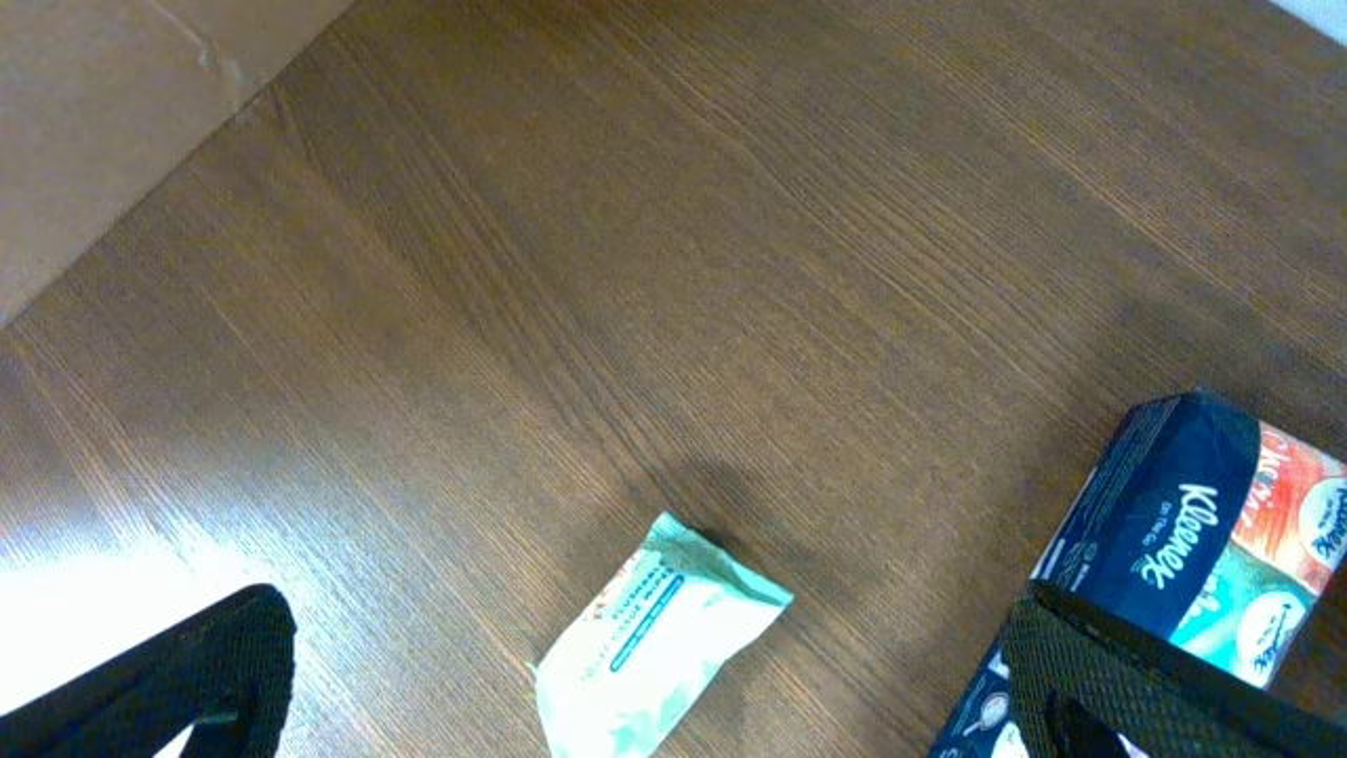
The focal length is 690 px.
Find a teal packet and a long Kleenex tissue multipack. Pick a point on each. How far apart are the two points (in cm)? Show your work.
Teal packet: at (685, 607), depth: about 28.7 cm
Long Kleenex tissue multipack: at (1200, 544), depth: about 25.8 cm
Difference in the image plane: about 19.9 cm
Depth difference = 28.7 - 25.8 = 2.9 cm
Straight-line distance = sqrt(difference in the image plane^2 + depth difference^2) = sqrt(19.9^2 + 2.9^2) = 20.1 cm
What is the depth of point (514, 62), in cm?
40.9
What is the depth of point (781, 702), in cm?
31.9
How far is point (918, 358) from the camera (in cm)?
34.4
